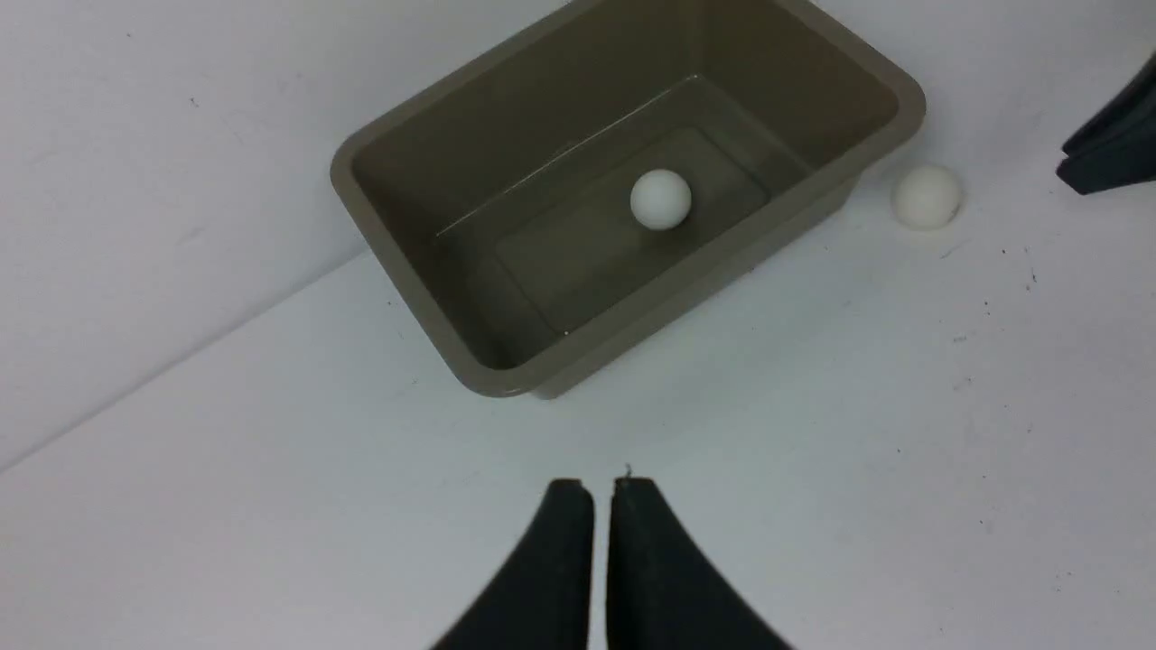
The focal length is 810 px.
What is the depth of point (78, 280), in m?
0.48
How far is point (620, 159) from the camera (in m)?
0.59
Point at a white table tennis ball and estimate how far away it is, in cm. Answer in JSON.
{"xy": [660, 197], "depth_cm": 52.0}
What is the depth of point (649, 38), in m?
0.57
